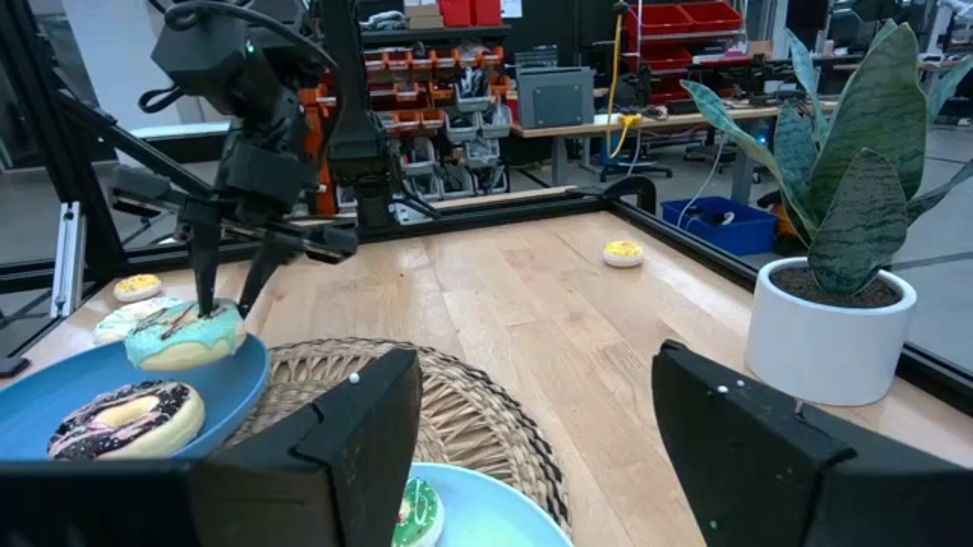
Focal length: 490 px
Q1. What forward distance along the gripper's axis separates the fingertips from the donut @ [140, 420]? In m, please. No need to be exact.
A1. approximately 0.16 m

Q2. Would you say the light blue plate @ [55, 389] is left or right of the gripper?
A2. left

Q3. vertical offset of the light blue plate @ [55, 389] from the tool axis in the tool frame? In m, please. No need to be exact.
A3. down by 0.15 m

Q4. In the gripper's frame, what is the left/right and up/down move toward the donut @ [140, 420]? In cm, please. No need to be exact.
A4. left by 23 cm / down by 14 cm

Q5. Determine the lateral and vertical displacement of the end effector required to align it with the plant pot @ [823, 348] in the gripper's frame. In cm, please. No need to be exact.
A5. right by 21 cm / down by 10 cm

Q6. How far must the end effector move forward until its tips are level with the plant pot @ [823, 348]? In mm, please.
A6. approximately 195 mm

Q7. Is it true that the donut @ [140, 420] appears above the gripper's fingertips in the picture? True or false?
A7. false

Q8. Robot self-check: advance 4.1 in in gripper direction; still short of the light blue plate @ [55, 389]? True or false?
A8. true

